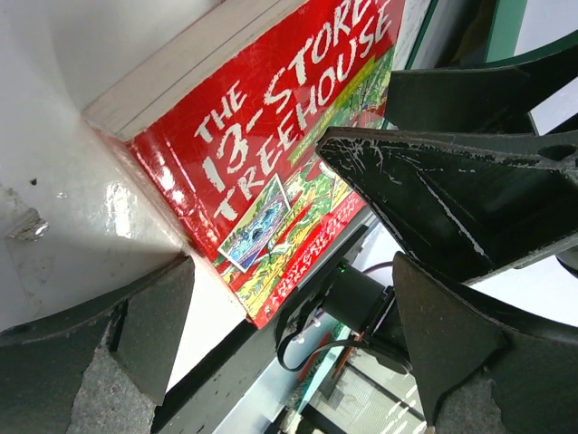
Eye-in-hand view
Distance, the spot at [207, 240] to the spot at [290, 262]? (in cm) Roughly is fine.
9 cm
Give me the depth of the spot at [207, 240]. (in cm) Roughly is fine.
12 cm
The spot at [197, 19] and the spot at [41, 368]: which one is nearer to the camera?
the spot at [41, 368]
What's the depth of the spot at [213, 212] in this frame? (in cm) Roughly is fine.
12 cm
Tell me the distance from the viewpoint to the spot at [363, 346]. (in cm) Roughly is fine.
37 cm
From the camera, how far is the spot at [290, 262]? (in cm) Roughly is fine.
21 cm
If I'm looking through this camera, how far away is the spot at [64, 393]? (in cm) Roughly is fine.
7 cm
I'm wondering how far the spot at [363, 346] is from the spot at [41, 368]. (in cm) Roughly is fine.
35 cm
